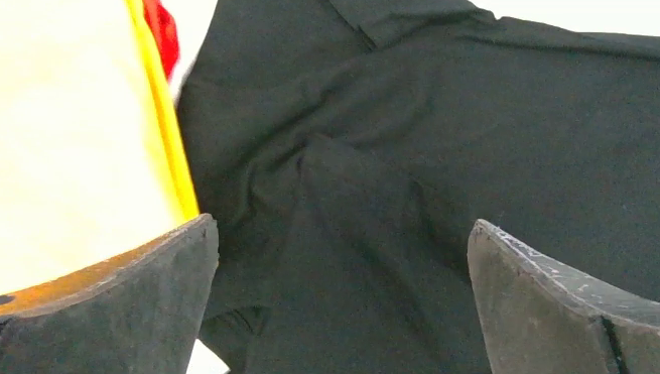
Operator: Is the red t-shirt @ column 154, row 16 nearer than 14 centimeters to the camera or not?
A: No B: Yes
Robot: A
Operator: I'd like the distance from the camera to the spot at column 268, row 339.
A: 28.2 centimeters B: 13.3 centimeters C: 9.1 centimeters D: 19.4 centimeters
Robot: A
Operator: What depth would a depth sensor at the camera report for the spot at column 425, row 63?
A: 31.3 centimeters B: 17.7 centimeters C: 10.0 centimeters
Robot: A
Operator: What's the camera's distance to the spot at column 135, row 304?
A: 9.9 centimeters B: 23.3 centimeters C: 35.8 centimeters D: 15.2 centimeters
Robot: A
